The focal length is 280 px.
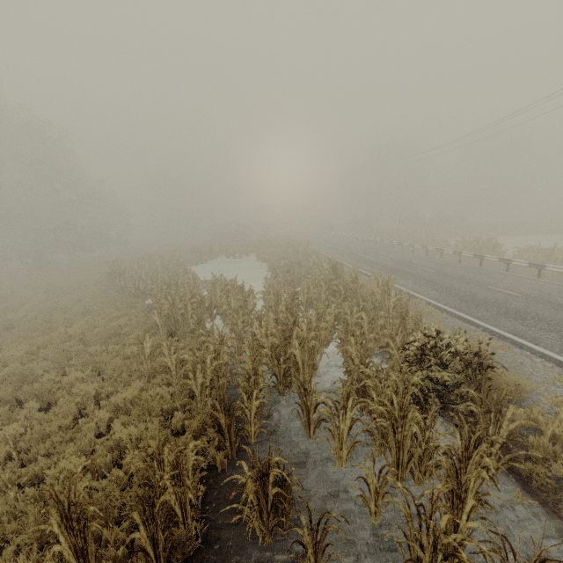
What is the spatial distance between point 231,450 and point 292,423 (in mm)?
1607

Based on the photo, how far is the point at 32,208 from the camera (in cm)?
3284

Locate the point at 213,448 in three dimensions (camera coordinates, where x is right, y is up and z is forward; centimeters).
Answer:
(-140, -341, 577)

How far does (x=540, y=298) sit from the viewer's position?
1200 cm

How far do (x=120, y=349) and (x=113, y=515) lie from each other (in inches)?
258

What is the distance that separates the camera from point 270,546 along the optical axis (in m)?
4.21

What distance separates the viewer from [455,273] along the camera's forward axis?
685 inches

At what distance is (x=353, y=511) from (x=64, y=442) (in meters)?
5.94

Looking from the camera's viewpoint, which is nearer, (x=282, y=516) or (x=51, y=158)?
(x=282, y=516)

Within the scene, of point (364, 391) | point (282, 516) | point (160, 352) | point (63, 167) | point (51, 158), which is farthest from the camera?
point (63, 167)

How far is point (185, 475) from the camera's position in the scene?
3785mm

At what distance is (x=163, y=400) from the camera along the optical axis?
288 inches

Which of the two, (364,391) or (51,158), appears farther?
(51,158)

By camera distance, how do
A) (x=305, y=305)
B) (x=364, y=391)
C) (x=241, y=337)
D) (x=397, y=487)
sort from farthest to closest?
(x=305, y=305)
(x=241, y=337)
(x=364, y=391)
(x=397, y=487)

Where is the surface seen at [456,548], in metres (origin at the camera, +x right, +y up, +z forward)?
(2.20, -3.36, 3.54)

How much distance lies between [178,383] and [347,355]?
4696 millimetres

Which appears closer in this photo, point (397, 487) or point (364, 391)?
point (397, 487)

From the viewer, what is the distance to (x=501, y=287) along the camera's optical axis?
1395 centimetres

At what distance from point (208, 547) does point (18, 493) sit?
3.72 meters

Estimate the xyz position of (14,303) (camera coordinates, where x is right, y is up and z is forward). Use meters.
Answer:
(-17.84, -1.44, 18.81)

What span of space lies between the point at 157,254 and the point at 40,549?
2826 centimetres
